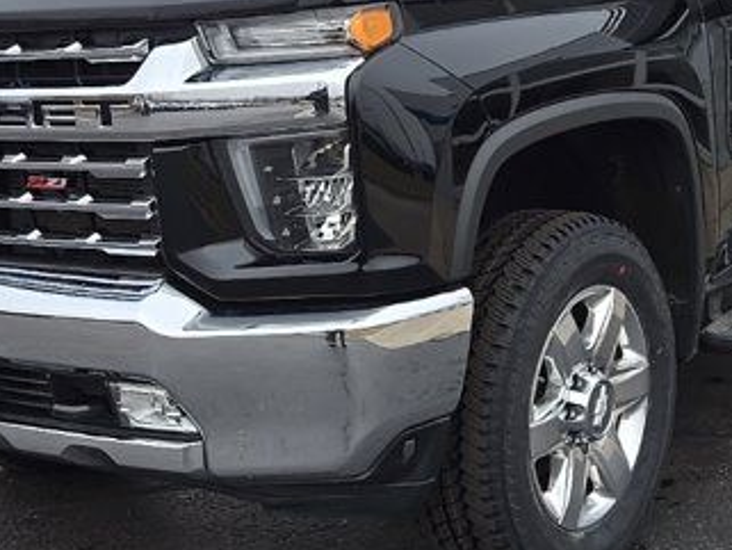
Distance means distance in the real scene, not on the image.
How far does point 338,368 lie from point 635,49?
3.68 ft

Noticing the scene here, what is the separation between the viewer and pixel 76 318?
94.1 inches

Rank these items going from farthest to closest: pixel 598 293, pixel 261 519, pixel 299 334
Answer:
pixel 261 519, pixel 598 293, pixel 299 334

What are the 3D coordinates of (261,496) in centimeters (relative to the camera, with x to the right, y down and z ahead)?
(-20, 42, 248)

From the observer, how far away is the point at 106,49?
2.38m

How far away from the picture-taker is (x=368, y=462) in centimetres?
239

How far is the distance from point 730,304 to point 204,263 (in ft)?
8.66

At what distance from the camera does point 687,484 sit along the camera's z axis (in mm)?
3609

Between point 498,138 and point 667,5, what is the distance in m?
0.78

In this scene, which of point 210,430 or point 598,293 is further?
point 598,293

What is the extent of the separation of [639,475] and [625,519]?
0.12 meters

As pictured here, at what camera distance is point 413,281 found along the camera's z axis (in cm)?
239

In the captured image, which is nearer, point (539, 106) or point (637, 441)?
point (539, 106)

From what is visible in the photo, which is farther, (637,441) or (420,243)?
(637,441)

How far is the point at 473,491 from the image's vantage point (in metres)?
2.65

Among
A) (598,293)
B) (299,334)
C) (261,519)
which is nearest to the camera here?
(299,334)

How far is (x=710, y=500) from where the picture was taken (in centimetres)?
349

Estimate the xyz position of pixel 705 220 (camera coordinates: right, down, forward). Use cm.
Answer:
(87, -14, 321)

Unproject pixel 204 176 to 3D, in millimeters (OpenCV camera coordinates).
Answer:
(-299, -182, 2360)

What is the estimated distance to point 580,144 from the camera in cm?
309

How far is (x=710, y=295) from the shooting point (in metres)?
3.47

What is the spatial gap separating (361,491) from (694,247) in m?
1.21

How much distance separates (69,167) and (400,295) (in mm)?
686
